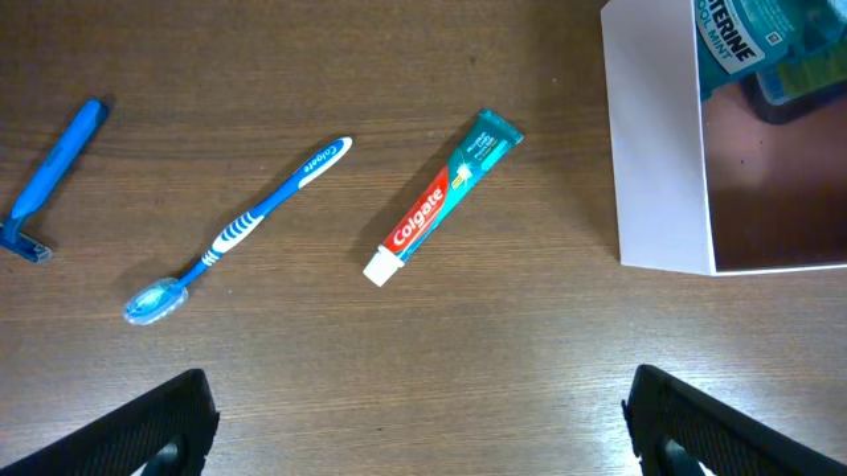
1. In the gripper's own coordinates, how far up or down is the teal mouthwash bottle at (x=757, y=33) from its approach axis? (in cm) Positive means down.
-7
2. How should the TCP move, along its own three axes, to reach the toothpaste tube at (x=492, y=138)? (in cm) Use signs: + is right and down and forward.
(5, 0, 23)
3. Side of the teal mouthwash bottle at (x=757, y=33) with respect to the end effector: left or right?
right
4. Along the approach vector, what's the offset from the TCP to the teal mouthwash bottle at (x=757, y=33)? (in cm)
17
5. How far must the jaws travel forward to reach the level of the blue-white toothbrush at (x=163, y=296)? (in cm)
16
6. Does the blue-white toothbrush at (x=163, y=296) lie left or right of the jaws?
left
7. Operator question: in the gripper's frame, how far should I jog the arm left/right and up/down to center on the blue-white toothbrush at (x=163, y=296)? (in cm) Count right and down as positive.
(-17, 9)
